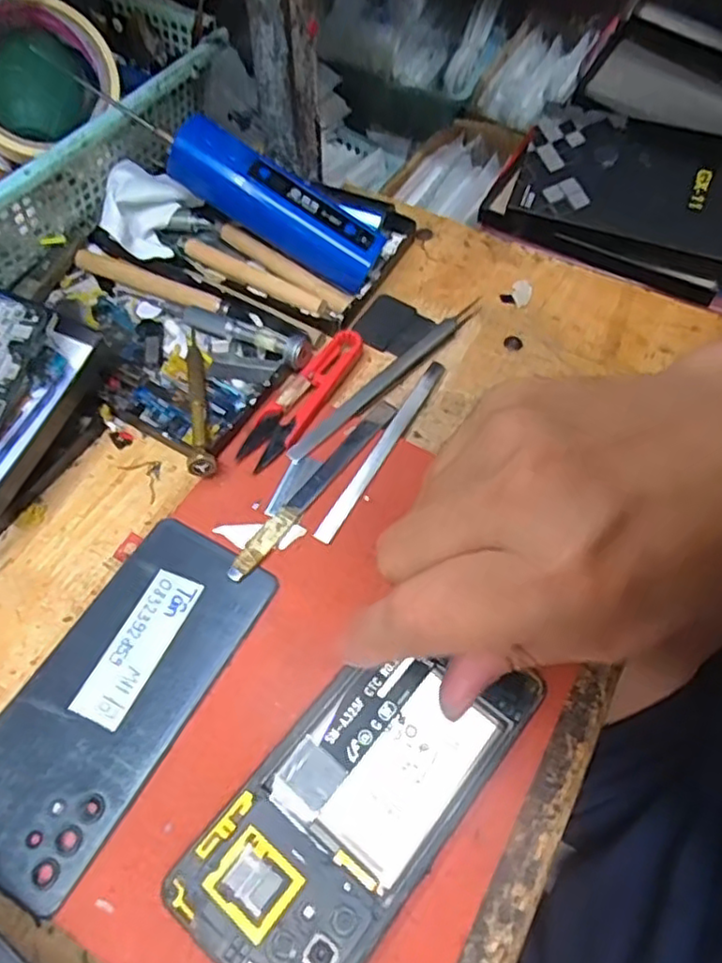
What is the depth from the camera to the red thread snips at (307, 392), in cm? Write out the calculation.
Edges: (352, 330), (238, 462)
Actual size across the line of sight ≈ 9.6 cm
Apparent size = √((352 − 238)² + (462 − 330)²) = 174 px
Focal length ≈ 670 px
Depth = focal length × actual size / apparent size = 670 × 9.6 / 174 = 37.0 cm
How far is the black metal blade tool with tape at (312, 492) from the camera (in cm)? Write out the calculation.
Edges: (391, 405), (228, 579)
Actual size across the line of sight ≈ 12.1 cm
Apparent size = √((391 − 228)² + (579 − 405)²) = 238 px
Depth = focal length × actual size / apparent size = 670 × 12.1 / 238 = 34.1 cm
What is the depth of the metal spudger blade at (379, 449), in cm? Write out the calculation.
Edges: (440, 364), (319, 541)
Actual size across the line of sight ≈ 11.4 cm
Apparent size = √((440 − 319)² + (541 − 364)²) = 214 px
Depth = focal length × actual size / apparent size = 670 × 11.4 / 214 = 35.7 cm
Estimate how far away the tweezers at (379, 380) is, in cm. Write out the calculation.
Edges: (290, 460), (478, 301)
Actual size across the line of sight ≈ 13.9 cm
Apparent size = √((478 − 290)² + (460 − 301)²) = 246 px
Depth = focal length × actual size / apparent size = 670 × 13.9 / 246 = 37.9 cm
